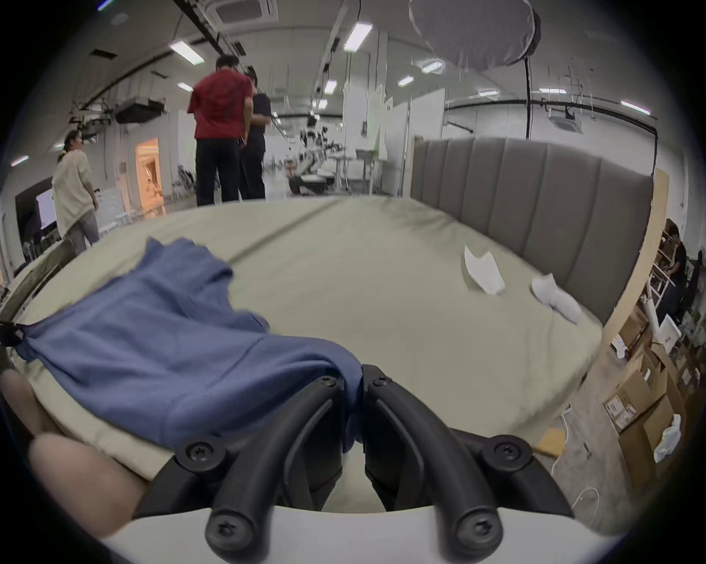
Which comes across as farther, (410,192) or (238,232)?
(410,192)

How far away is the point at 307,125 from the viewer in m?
3.17

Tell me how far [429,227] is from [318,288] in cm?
45.6

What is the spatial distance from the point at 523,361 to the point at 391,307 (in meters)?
0.19

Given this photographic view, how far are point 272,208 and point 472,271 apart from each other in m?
0.75

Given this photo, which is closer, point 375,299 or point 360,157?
point 375,299

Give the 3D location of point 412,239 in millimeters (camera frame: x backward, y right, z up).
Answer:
(-511, 150, 110)

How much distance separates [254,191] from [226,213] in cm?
119.8

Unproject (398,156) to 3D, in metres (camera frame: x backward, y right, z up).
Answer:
(-3.167, 0.789, 2.191)

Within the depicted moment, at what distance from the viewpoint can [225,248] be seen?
418 mm

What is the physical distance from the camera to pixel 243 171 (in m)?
1.57

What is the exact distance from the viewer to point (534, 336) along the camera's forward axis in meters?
0.23

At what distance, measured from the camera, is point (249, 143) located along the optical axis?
1444mm

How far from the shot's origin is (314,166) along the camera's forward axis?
3.81 meters

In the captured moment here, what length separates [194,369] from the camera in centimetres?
12.9

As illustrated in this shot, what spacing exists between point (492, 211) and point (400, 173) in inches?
123.09

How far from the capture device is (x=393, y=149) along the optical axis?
10.808 feet

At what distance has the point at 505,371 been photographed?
183mm

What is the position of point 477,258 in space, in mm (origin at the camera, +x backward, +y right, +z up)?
(-406, 273, 53)

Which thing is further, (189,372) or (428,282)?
(428,282)

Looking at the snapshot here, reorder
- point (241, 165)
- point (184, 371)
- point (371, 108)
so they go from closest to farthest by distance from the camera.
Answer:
1. point (184, 371)
2. point (241, 165)
3. point (371, 108)

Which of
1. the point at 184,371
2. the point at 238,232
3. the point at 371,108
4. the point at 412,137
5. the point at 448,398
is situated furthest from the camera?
the point at 371,108

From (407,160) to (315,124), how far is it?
75.20 inches
